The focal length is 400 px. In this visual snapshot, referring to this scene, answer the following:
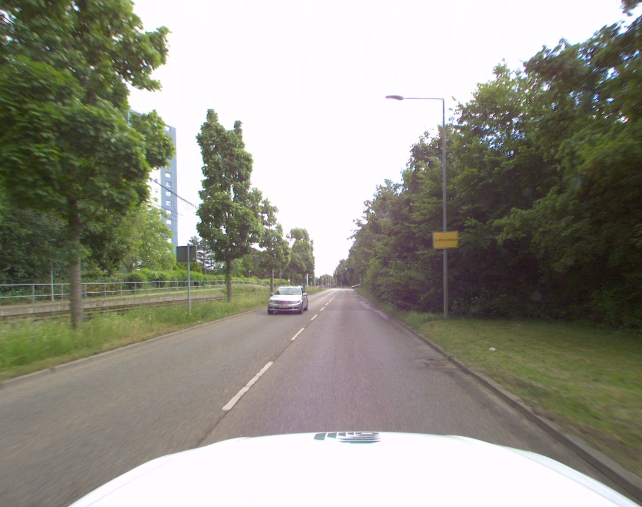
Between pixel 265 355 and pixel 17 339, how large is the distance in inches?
181

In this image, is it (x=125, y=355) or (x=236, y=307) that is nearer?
(x=125, y=355)

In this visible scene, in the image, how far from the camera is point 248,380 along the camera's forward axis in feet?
20.5

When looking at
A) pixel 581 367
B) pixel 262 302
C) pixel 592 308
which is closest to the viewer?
pixel 581 367

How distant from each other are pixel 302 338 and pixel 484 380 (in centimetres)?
604

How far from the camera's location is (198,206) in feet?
72.6

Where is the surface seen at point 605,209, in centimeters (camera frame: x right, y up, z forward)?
(718, 109, 972)

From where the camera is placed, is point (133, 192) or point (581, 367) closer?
point (581, 367)

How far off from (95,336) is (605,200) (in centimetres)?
1296

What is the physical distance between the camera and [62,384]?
6181 mm

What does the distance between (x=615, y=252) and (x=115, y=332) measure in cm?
1320

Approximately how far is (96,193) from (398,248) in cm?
1595

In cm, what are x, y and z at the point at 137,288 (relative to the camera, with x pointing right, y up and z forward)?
(-1692, -333, 3753)

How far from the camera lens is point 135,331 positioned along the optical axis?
10.9 meters

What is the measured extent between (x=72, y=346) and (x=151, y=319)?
3.29m

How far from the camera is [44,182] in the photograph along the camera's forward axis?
9110 millimetres

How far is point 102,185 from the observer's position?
31.0 ft

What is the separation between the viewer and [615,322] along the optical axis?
10475 mm

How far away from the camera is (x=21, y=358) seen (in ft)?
23.7

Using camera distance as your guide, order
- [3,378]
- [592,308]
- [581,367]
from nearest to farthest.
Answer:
1. [581,367]
2. [3,378]
3. [592,308]

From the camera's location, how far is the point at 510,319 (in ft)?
44.4

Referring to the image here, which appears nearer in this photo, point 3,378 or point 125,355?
point 3,378

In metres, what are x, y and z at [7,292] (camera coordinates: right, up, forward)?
(-19.37, -2.47, 25.56)
